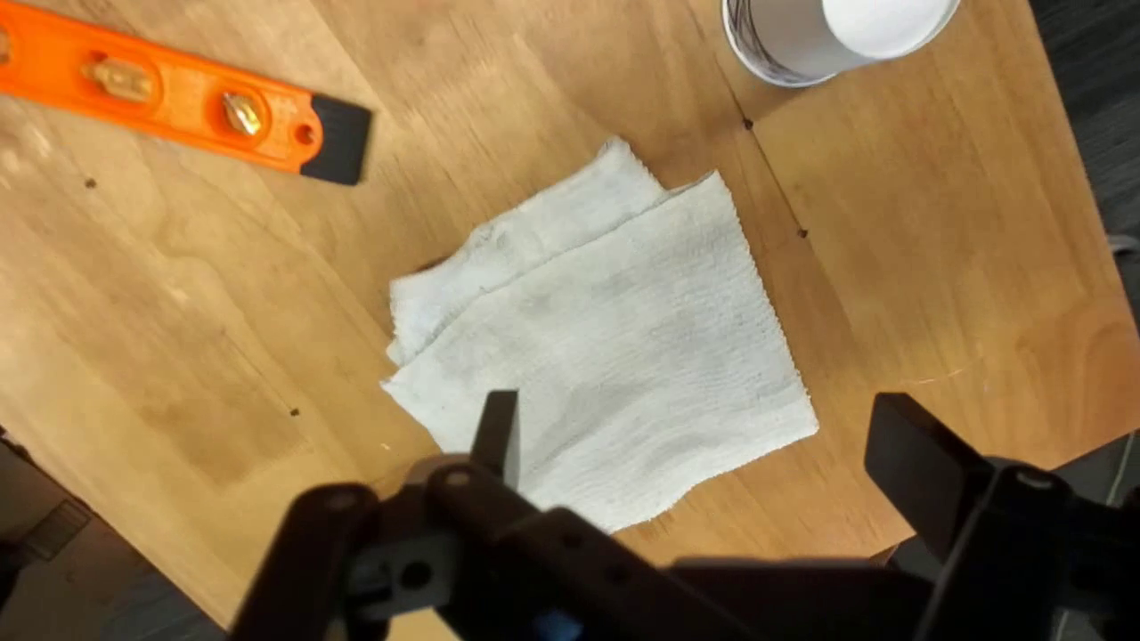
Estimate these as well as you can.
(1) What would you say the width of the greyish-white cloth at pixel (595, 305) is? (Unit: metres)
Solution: Around 0.209 metres.
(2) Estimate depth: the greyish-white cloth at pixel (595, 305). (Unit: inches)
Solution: Around 14.1 inches.
